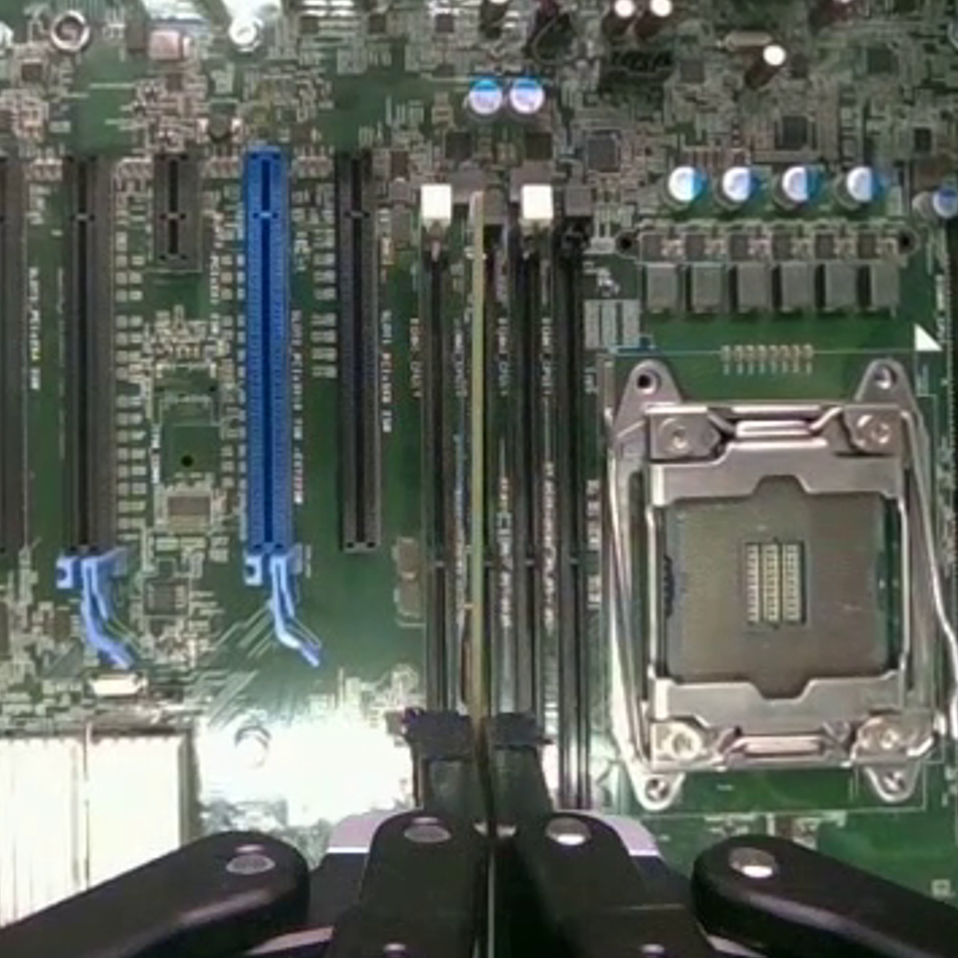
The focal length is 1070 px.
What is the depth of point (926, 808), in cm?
24.7
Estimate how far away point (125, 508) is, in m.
0.245
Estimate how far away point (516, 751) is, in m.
0.139
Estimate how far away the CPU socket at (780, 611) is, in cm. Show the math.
Real span ≈ 8.4 cm
Opposite edges: (774, 404), (786, 768)
Span in pixels = √((786 - 774)² + (768 - 404)²) = 364 px
Depth = focal length × real span / span in pixels = 1070 × 8.4 / 364 = 24.7 cm
